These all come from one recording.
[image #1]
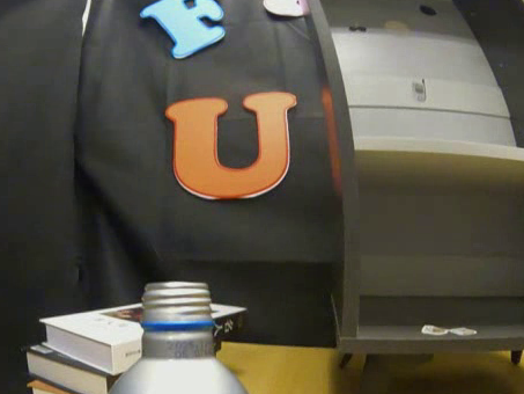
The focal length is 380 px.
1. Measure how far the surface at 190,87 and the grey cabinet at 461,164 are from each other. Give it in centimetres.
about 71.9 cm
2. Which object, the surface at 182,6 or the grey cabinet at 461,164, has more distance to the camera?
the surface at 182,6
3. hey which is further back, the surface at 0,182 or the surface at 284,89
the surface at 284,89
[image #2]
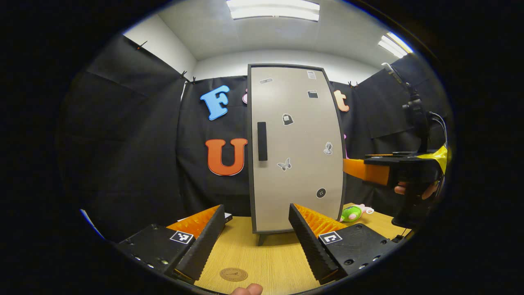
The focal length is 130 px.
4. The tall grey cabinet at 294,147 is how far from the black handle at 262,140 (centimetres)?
about 12.1 cm
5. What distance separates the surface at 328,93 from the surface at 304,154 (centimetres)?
about 33.7 cm
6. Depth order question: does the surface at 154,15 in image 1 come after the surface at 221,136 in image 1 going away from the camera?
yes
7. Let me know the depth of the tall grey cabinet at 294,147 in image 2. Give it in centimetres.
about 45.8 cm
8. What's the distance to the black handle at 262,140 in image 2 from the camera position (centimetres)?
about 44.9 cm
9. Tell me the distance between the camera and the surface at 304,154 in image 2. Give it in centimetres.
about 45.5 cm
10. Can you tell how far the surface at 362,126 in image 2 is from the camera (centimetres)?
about 90.4 cm
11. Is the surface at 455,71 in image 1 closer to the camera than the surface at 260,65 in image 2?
no
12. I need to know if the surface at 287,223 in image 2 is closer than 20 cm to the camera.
no
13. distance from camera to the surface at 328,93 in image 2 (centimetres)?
about 48.4 cm
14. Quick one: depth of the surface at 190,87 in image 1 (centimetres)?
about 90.0 cm
